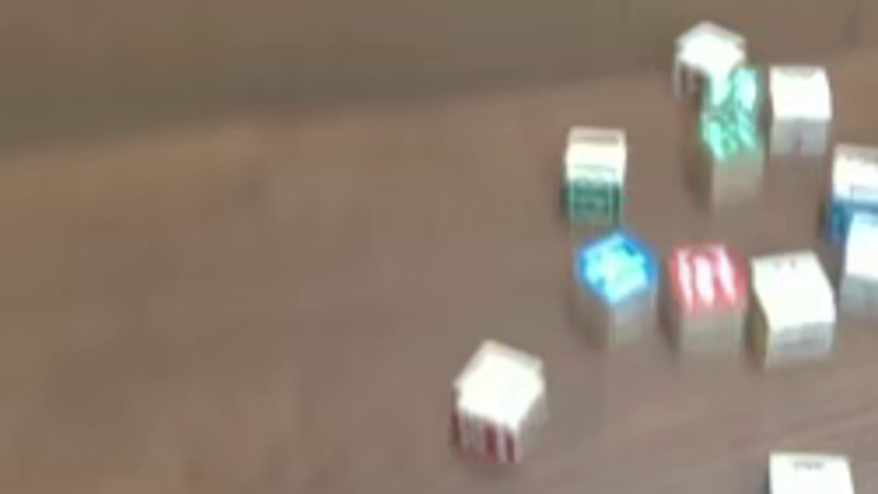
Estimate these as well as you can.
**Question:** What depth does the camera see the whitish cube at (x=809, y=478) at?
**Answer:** Its depth is about 442mm.

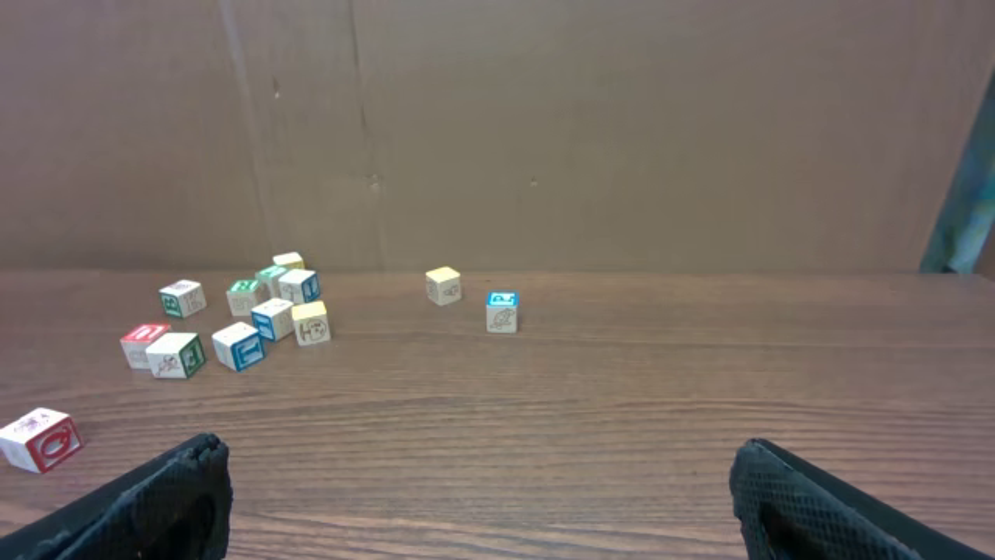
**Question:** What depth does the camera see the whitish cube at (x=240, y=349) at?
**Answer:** Its depth is about 448mm.

